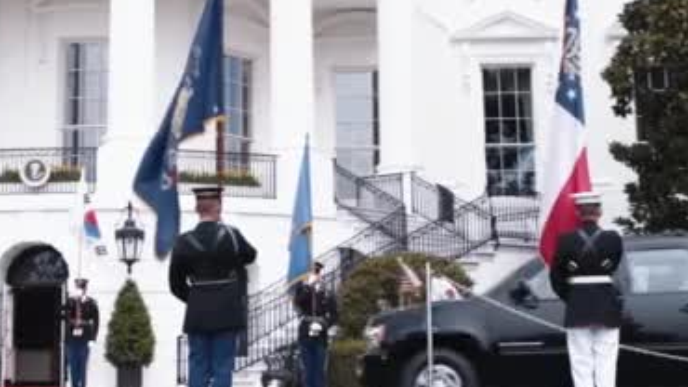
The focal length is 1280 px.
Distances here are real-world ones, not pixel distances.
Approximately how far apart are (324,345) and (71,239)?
8454mm

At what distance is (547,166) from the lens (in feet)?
33.6

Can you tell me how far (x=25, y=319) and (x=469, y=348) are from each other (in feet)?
46.5

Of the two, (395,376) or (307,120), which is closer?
(395,376)

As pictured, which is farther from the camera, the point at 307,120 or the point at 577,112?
the point at 307,120

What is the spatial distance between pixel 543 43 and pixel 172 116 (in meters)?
19.1

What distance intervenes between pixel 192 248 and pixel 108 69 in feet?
54.6

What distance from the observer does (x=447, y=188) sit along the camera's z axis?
27837 millimetres

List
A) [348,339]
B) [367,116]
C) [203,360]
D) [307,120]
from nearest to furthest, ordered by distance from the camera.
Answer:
[203,360]
[348,339]
[307,120]
[367,116]

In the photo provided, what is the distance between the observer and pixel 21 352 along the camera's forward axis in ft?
80.8

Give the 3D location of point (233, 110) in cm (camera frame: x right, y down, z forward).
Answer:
(-237, -177, 2742)

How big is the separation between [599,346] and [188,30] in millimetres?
18584

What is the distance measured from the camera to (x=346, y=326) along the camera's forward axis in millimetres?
18752

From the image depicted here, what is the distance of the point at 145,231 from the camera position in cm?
2232

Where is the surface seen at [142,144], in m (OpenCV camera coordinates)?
(-3.62, -0.88, 22.92)

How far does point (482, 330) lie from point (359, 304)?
6474 millimetres

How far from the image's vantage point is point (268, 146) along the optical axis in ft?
89.2

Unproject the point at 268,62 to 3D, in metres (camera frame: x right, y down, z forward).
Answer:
(-1.64, -2.86, 27.95)

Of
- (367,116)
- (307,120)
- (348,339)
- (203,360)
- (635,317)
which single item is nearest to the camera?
(203,360)

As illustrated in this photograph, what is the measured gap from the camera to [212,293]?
9.05 meters

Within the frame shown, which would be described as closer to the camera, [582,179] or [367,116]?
[582,179]

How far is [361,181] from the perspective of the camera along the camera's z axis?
84.1 feet

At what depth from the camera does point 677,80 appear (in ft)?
58.9
